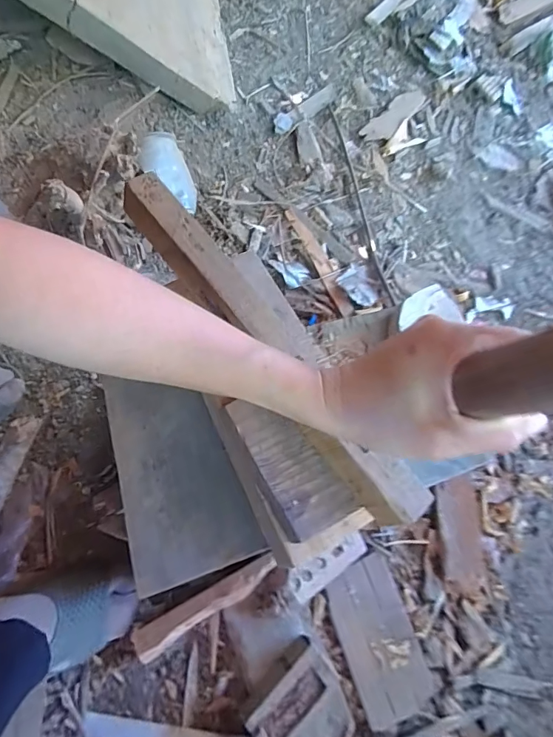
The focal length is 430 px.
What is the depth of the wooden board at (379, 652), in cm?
53.5
